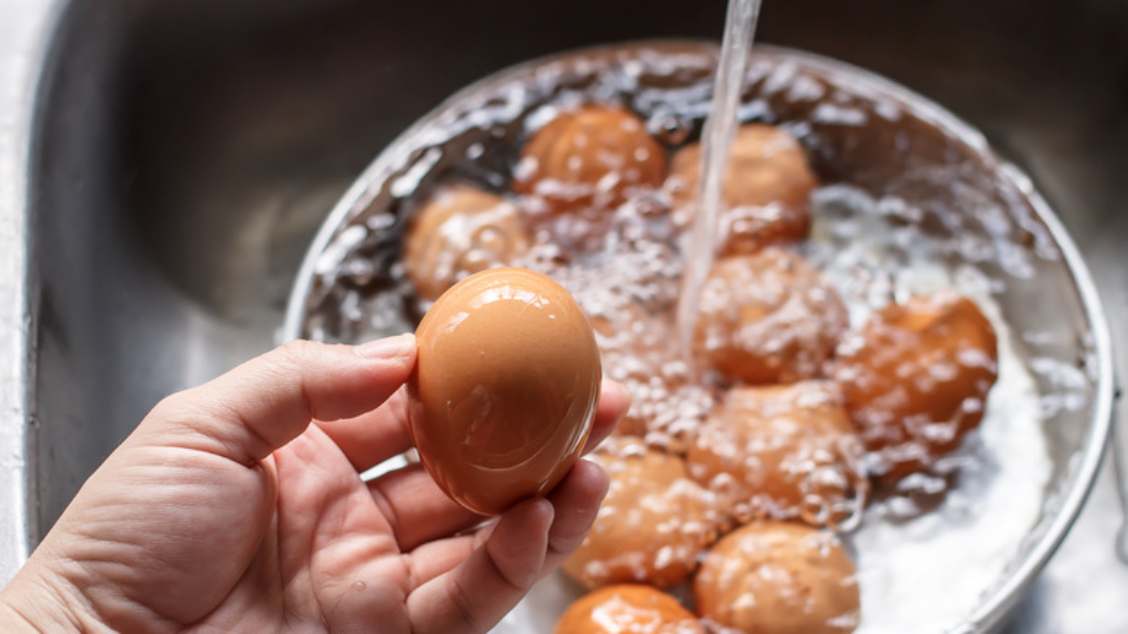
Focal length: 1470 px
(1) Planning a pinch grasp on the speckled eggshell at pixel [503, 387]: how wide is it?
Solution: approx. 4.0 cm
(2) what is distance of the speckled eggshell at pixel [503, 387] to the camera
Solution: approx. 31.9 cm
